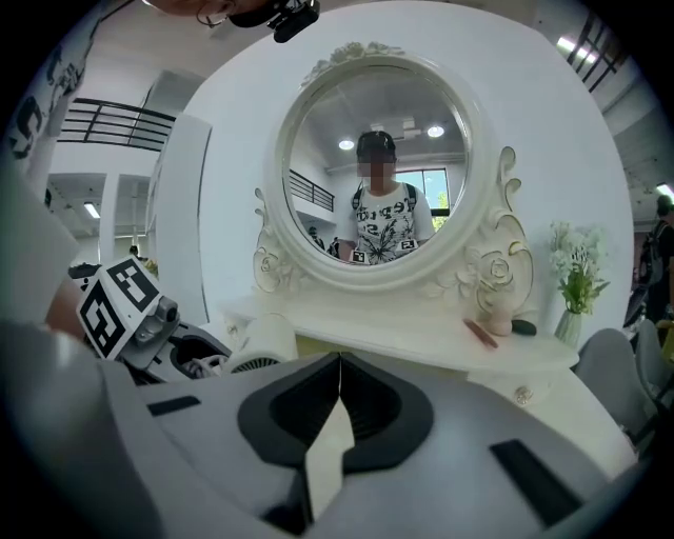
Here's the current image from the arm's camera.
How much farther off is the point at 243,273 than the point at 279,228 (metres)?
About 0.171 m
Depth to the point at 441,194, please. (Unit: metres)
About 0.277 m
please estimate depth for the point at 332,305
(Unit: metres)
About 0.351 m
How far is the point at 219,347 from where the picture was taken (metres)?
About 0.172 m
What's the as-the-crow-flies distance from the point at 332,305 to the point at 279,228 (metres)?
About 0.230 m
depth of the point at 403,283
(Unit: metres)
About 0.277 m
